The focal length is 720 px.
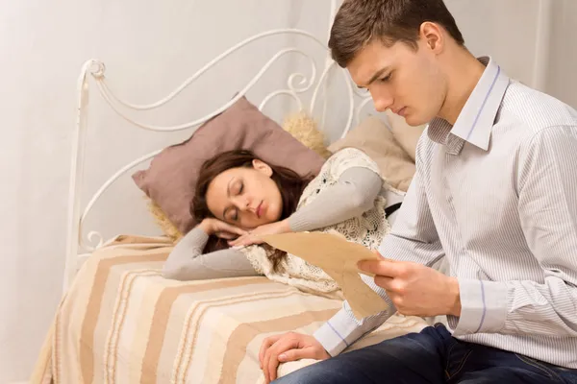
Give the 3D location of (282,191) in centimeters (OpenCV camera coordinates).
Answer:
(-2, 0, 207)

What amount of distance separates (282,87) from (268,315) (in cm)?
124

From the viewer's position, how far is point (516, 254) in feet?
3.63

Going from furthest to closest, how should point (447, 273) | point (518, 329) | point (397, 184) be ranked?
point (397, 184)
point (447, 273)
point (518, 329)

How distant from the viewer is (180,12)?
240 centimetres

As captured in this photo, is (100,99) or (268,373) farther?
(100,99)

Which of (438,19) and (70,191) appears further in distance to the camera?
(70,191)

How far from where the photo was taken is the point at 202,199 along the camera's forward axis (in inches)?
81.7

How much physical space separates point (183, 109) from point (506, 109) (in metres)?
1.53

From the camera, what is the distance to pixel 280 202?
6.66 ft

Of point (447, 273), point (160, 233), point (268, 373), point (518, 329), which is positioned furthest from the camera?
point (160, 233)

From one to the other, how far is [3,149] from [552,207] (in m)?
1.73

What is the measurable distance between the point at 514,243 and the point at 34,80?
5.39 feet

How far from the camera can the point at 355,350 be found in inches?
47.8

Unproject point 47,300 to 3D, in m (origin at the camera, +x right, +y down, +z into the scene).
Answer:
(-0.79, 0.36, 2.34)

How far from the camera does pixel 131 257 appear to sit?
2.03 m

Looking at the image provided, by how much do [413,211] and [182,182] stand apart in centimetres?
102

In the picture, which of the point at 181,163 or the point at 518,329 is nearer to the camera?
the point at 518,329

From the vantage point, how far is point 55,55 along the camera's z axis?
223cm

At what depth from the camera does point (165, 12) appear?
2.37m

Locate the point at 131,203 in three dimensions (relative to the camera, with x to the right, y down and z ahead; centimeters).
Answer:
(-53, 4, 243)

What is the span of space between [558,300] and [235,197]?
114 cm

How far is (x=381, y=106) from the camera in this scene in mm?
1142
